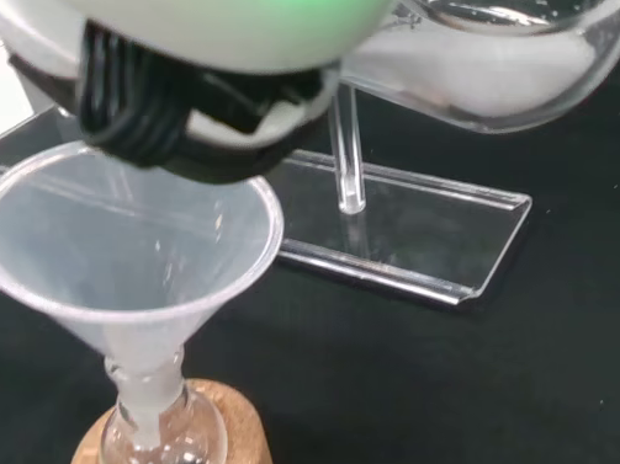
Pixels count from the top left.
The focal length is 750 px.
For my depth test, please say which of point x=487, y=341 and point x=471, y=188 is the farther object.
Point x=471, y=188
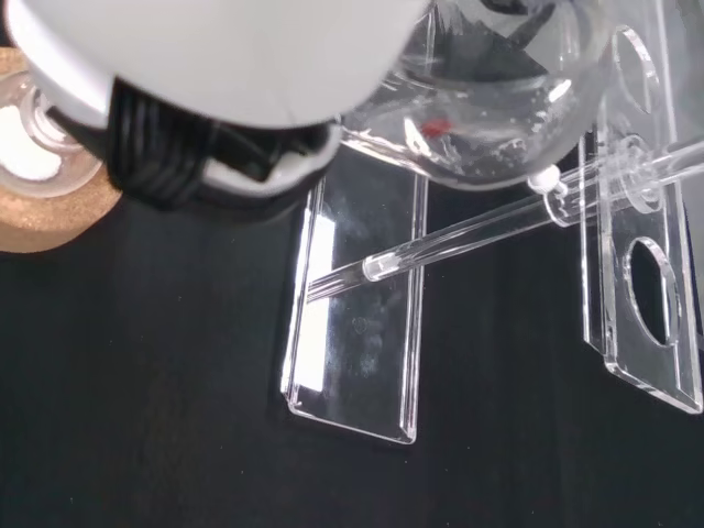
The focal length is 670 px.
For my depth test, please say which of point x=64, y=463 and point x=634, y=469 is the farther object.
Point x=634, y=469
